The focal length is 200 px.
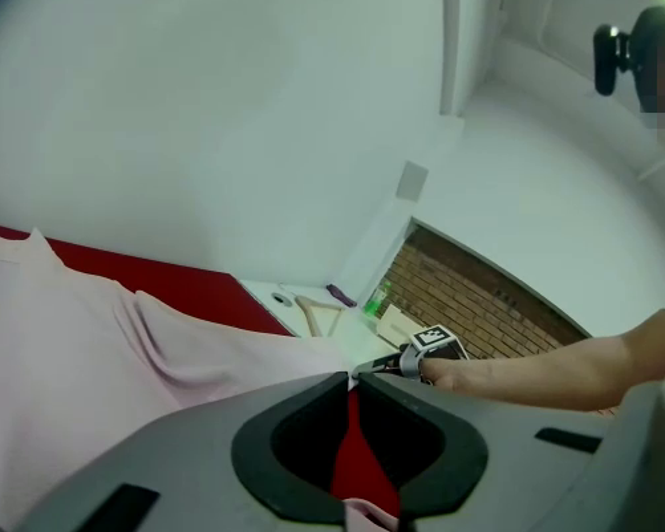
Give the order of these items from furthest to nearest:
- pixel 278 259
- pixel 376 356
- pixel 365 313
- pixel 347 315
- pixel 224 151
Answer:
pixel 365 313 → pixel 347 315 → pixel 278 259 → pixel 376 356 → pixel 224 151

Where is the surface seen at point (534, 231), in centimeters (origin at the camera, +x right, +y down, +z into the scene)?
(123.9, -23.6, 89.1)

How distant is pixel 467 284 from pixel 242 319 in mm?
1303

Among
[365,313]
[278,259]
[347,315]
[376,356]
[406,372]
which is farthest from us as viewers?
[365,313]

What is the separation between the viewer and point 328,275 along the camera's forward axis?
1.024 meters

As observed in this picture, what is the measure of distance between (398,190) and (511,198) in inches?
29.50

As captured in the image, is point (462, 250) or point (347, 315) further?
point (462, 250)

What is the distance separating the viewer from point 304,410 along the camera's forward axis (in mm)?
69

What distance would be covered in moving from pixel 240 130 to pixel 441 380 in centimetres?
54.2

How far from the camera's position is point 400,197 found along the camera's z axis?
1.173 m

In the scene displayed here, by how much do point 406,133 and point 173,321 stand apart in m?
1.128

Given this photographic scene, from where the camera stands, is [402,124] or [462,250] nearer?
[402,124]

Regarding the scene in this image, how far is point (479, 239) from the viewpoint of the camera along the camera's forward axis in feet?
3.352

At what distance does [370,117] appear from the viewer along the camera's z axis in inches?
23.83

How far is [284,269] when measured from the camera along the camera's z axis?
0.695m

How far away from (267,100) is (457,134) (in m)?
1.289

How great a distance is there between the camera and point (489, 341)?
1.016m

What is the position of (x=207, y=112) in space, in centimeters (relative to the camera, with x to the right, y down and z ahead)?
(-21.5, -25.9, 27.0)

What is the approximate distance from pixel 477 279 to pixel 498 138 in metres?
1.052

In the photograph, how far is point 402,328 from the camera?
27.52 inches

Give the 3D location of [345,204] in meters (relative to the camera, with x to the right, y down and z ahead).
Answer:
(0.052, -0.250, 0.804)

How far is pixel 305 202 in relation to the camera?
0.609m

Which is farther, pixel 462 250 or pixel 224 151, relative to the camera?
pixel 462 250
